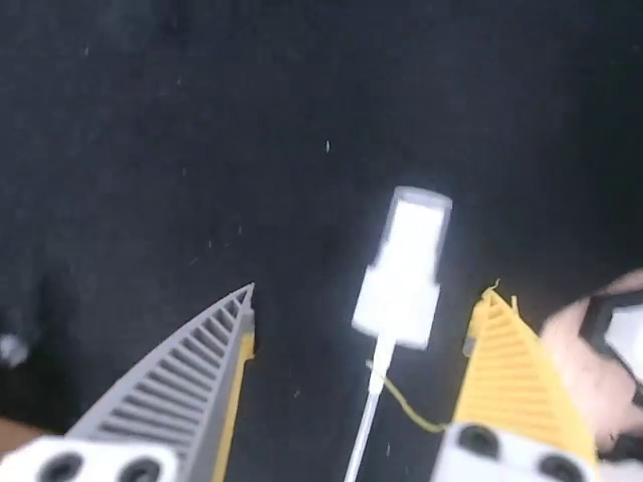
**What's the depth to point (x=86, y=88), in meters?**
about 0.17 meters

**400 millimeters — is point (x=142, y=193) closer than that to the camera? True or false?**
true

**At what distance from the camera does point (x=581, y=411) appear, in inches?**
about 6 inches

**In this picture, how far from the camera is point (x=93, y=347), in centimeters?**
about 17 centimeters

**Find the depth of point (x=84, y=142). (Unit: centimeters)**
about 17 centimeters

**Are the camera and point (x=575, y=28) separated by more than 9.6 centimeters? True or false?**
true

